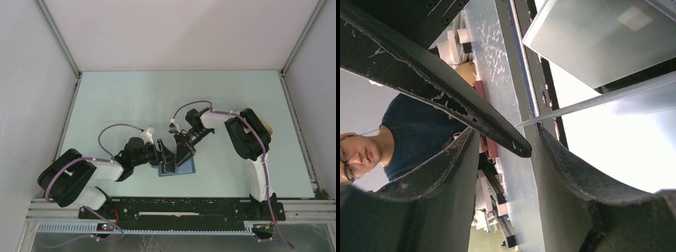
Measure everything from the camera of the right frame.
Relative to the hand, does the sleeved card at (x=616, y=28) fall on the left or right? right
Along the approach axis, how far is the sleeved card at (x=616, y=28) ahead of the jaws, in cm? 1.1
